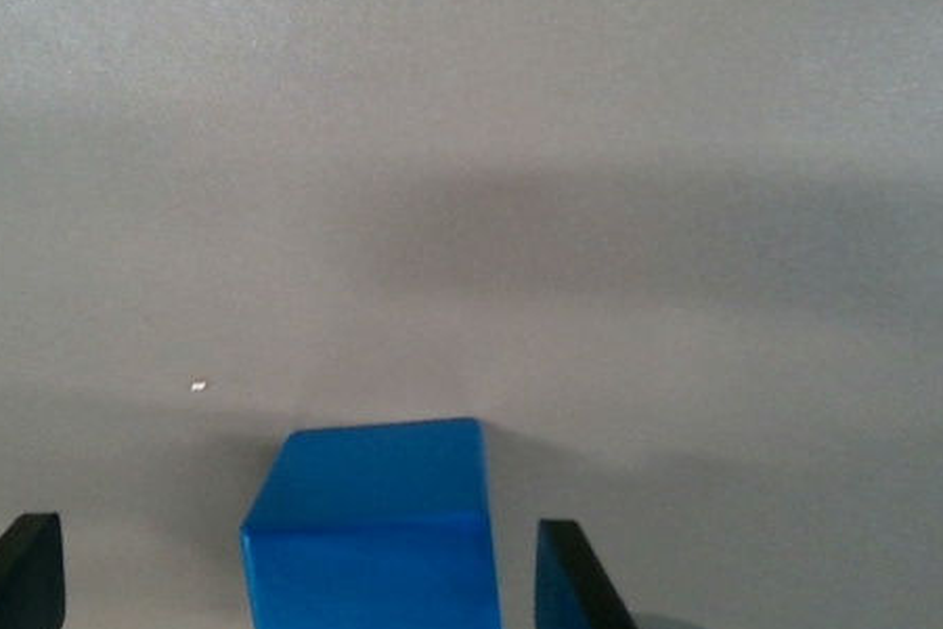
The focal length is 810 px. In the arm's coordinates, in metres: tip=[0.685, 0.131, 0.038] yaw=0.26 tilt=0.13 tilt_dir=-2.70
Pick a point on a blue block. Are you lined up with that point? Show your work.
Blue block: at (374, 598)
Going straight down, the gripper lands at: (308, 539)
Offset right in the image ≈ 0.014 m
Offset up in the image ≈ -0.007 m
Image right, in the arm's axes = (cos(yaw), sin(yaw)) = (cos(0.26), sin(0.26)) = (0.966, 0.257)
Image up, in the arm's axes = (-sin(yaw), cos(yaw)) = (-0.257, 0.966)
Move = offset right × image right + offset up × image up = 0.014 × (0.966, 0.257) + (-0.007) × (-0.257, 0.966) = (0.015, -0.003) m
New position = tip + move = (0.685, 0.131) + (0.015, -0.003) = (0.700, 0.128) m
Length of the move = √(0.015² + (-0.003)²) = 0.015 m
Lined up (within 0.02 m)? 0.015 < 0.02, so yes
